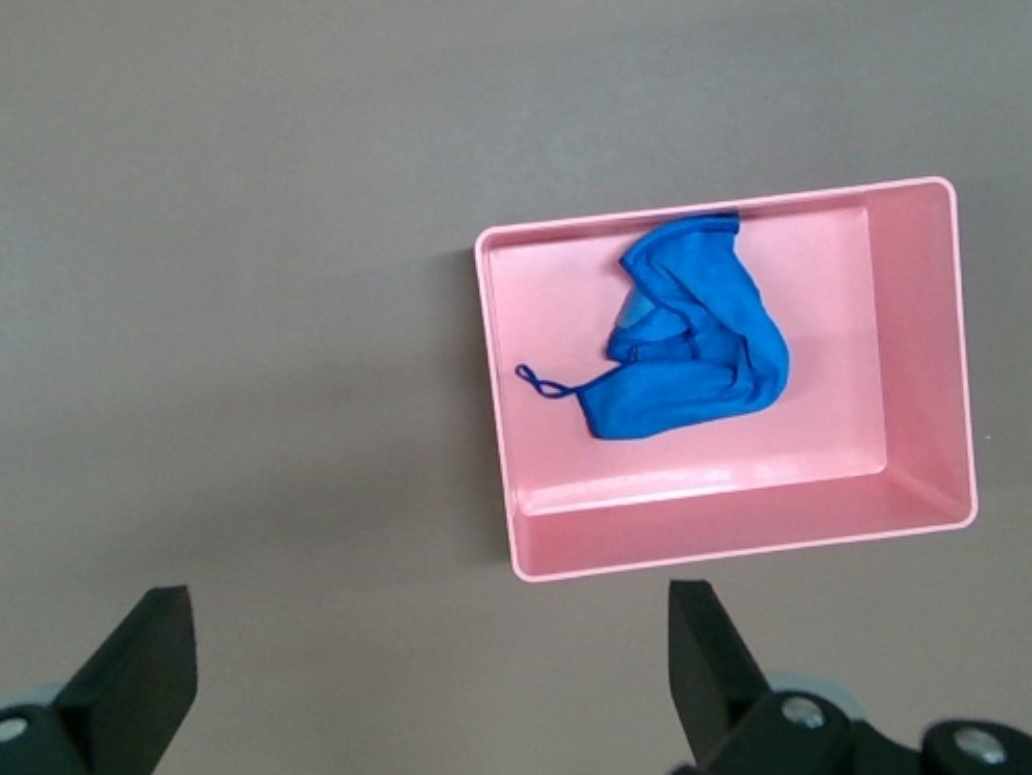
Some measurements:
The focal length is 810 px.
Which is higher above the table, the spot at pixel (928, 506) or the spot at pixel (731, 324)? The spot at pixel (928, 506)
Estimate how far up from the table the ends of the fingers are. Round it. ~18 inches
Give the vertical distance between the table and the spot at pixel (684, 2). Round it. ~0 inches
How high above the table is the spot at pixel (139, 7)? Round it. ~0 inches
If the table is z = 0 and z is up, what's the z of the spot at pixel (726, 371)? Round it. ~1 inch
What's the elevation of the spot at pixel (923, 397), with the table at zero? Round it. ~2 inches
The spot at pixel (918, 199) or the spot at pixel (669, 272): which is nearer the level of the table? The spot at pixel (669, 272)
